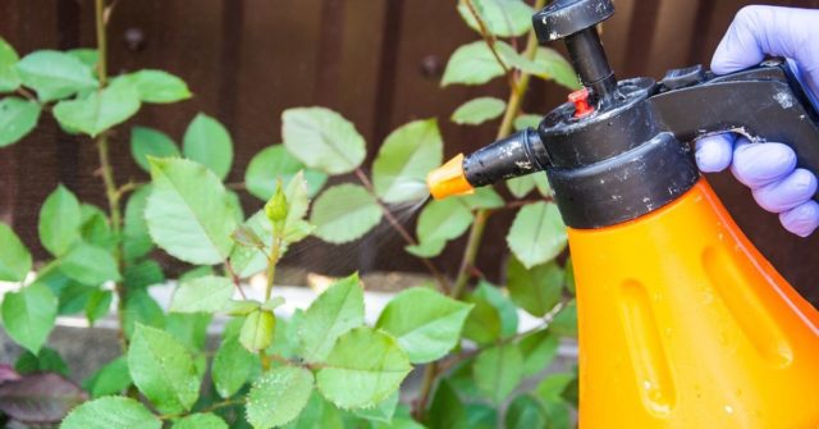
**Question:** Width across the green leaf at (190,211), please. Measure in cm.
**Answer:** I'd say 4.4 cm.

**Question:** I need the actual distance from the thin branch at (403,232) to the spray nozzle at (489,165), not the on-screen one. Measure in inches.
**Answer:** 9.6 in or so.

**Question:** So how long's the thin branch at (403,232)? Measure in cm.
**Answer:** Roughly 10.2 cm.

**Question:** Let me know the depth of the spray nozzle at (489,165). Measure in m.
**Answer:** Around 0.726 m.

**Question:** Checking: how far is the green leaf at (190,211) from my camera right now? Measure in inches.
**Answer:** The green leaf at (190,211) sits about 30.5 in away.

